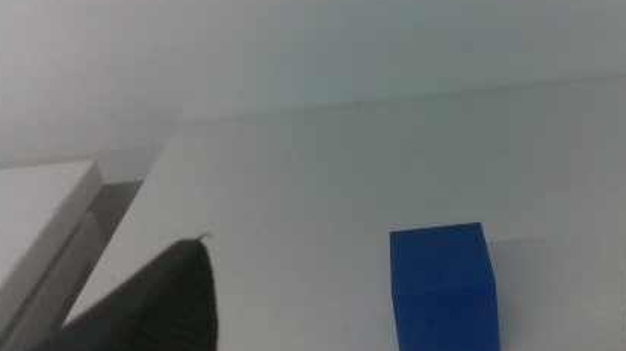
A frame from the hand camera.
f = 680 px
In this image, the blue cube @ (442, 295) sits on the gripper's right.
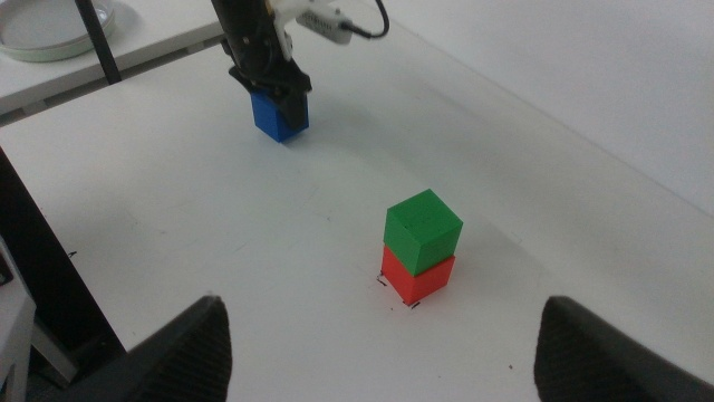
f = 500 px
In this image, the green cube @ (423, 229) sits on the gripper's right.
